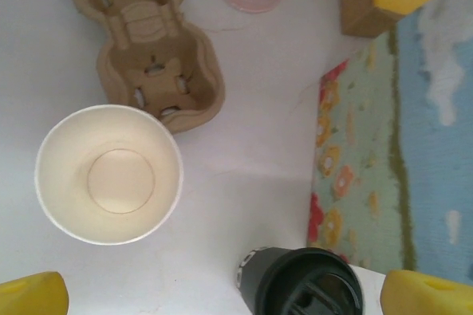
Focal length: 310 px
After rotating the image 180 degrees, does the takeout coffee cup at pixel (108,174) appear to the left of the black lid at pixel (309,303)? no
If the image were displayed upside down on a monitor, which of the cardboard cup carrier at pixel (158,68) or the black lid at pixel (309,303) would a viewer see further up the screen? the black lid
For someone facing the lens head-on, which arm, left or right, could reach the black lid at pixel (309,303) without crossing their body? left
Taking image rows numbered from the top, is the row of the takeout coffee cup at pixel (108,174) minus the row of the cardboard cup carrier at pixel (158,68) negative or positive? positive
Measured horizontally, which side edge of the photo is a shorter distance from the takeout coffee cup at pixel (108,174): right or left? left
